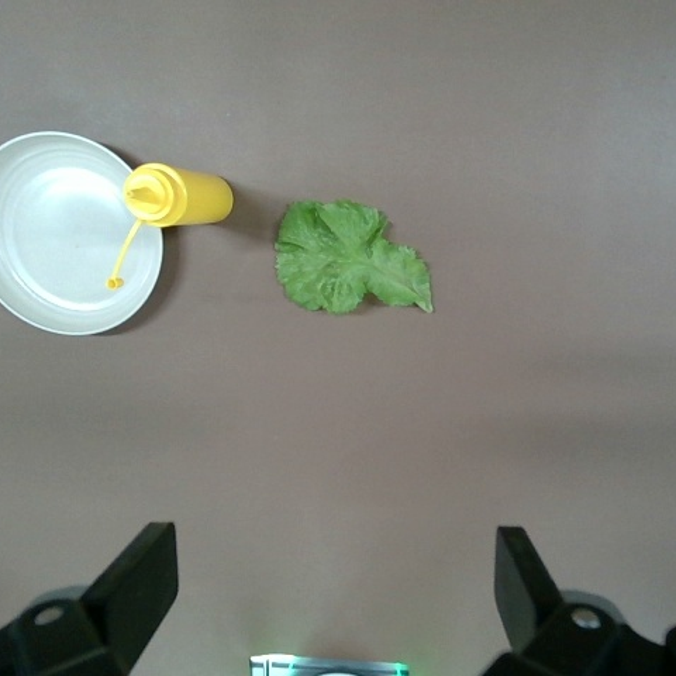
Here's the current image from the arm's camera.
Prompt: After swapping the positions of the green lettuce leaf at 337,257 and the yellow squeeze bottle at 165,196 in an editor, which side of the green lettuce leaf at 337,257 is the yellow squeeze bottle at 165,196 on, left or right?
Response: right

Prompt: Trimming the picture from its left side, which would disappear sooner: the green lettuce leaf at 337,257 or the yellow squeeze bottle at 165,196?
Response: the yellow squeeze bottle

